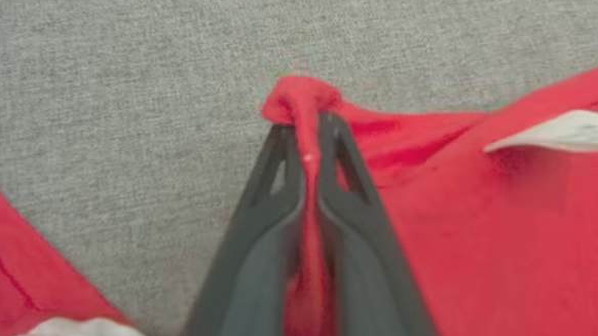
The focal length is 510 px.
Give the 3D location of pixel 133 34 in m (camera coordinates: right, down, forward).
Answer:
(-0.050, -0.040, 0.147)

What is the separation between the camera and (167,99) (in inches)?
5.58

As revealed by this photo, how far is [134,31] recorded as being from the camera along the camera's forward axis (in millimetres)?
147

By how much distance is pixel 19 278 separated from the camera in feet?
0.40

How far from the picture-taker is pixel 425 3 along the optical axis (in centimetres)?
15.9

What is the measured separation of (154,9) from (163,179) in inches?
2.15

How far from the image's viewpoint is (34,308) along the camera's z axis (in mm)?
122

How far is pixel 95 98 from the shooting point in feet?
0.46

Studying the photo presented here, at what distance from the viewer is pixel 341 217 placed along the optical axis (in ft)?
0.26

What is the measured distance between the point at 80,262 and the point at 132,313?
1.8 cm

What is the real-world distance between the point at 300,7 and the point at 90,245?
0.09 m

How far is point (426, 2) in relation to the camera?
0.16 metres

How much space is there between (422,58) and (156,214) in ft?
0.30

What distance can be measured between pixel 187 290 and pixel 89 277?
0.080ft

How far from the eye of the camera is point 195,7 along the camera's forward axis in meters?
0.15

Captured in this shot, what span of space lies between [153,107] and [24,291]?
0.06 meters

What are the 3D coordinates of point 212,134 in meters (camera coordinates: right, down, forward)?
(-0.024, -0.010, 0.140)

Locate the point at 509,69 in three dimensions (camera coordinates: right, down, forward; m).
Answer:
(0.066, -0.031, 0.155)
